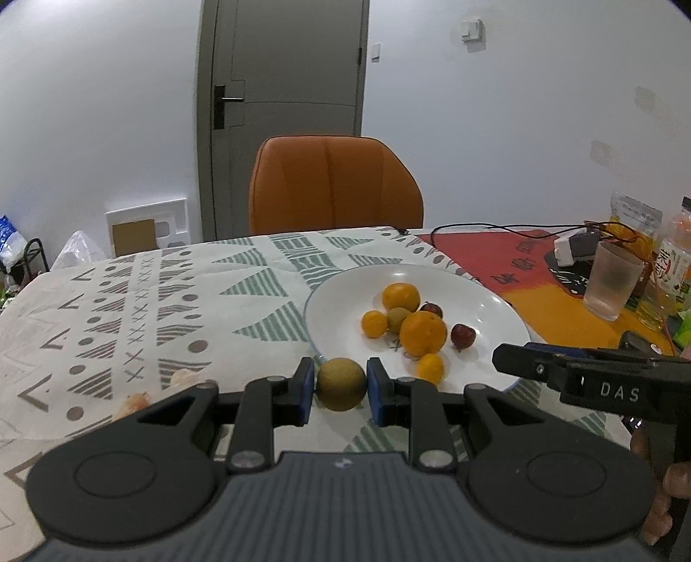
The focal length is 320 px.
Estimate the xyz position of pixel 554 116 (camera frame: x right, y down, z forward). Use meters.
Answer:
(0.583, -0.474, 0.648)

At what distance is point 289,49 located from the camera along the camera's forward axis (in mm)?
1301

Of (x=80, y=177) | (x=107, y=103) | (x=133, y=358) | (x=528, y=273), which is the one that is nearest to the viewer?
(x=133, y=358)

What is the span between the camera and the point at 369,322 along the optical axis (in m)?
0.293

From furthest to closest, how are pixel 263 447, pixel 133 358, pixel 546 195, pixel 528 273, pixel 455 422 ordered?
pixel 546 195, pixel 528 273, pixel 133 358, pixel 455 422, pixel 263 447

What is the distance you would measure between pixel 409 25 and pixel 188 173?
1289 millimetres

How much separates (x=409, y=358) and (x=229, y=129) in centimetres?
154.8

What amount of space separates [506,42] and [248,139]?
1.266 meters

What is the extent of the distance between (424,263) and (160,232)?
1491 mm

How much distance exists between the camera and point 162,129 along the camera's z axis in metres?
1.259

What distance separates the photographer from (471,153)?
994 millimetres

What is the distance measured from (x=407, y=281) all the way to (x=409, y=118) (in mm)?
1192

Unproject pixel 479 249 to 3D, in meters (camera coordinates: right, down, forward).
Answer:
(0.253, -0.072, 0.555)

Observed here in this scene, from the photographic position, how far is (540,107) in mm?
680

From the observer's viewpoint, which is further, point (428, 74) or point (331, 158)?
point (428, 74)

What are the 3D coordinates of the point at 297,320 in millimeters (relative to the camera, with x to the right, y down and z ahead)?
(-45, 32, 318)

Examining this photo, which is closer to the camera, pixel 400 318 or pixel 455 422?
pixel 455 422

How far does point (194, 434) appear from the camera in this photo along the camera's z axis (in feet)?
0.218

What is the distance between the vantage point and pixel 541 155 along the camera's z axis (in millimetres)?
731

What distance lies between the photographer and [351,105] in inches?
62.11

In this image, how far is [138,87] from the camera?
3.591 feet

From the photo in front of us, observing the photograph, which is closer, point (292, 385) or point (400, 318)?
point (292, 385)

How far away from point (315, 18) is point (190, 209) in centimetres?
123.3
